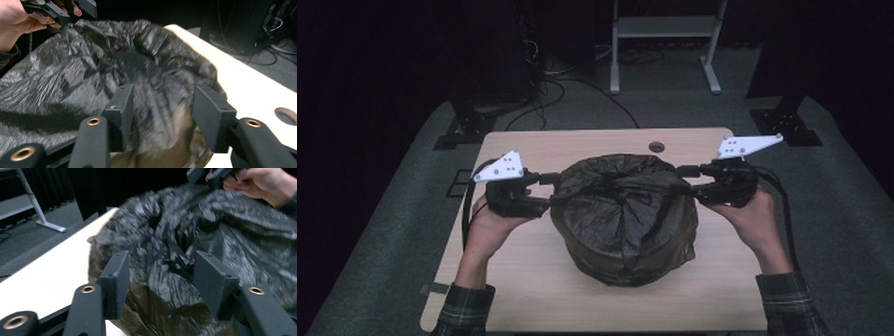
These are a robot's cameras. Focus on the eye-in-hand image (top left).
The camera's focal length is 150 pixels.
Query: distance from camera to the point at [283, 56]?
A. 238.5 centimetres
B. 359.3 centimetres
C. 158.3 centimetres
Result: C
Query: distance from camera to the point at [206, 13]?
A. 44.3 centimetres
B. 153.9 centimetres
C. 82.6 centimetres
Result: B
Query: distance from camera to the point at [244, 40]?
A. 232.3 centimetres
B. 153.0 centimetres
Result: B
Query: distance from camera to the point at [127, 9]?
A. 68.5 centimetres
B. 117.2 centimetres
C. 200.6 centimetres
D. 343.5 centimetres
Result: B
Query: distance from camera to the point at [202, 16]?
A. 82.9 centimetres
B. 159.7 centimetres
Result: B
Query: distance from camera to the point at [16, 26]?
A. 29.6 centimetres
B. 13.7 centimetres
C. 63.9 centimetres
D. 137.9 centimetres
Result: A
